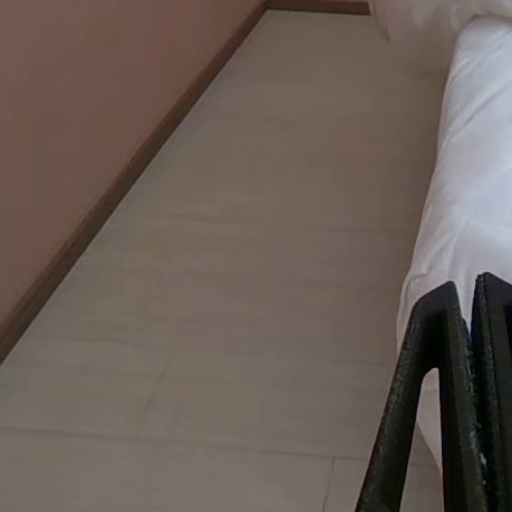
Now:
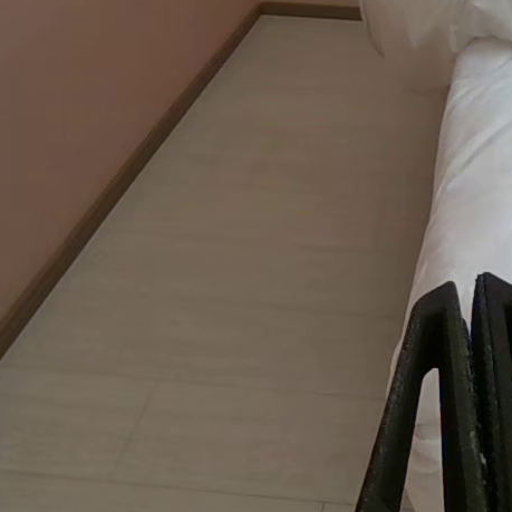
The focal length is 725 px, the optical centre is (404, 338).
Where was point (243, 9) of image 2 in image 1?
[250, 4]
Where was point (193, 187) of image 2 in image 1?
[205, 172]
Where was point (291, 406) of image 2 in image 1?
[302, 371]
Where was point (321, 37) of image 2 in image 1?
[326, 30]
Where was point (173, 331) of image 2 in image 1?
[189, 304]
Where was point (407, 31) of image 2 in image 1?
[412, 12]
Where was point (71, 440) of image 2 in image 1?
[95, 401]
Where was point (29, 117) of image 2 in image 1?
[52, 100]
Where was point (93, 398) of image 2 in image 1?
[114, 364]
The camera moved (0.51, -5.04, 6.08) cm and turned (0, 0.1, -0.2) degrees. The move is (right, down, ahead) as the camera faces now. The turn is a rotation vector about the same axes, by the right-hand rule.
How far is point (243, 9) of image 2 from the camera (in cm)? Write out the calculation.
Same point in image 1: (250, 4)
Lens distortion: small
Without the rotation = (250, 4) rotated by (0, -0.1, 0.2) degrees = (250, 3)
Shift in x = 250 − 243 = 7 px, too small to triangulate
Depth by eye ≈ 222.0 cm
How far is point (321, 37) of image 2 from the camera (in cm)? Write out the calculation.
Same point in image 1: (326, 30)
Lens distortion: small
Without the rotation = (326, 30) rotated by (0, -0.1, 0.2) degrees = (326, 30)
Shift in y = 30 − 37 = -7 px, too small to triangulate
Depth by eye ≈ 223.5 cm
